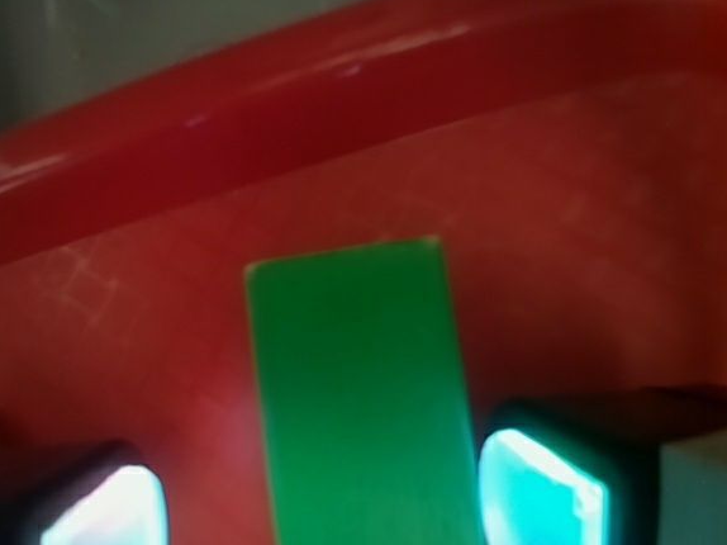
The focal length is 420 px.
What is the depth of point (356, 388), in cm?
7.0
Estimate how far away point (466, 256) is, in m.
0.087
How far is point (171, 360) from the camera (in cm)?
9.1
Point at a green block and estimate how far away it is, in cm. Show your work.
Location: (366, 417)
Opposite edges: (265, 438), (470, 415)
Apparent span = √((470 − 265)² + (438 − 415)²) = 206 px
True span ≈ 3.5 cm
Depth = focal length × true span ÷ apparent span = 420 × 3.5 ÷ 206 = 7.1 cm
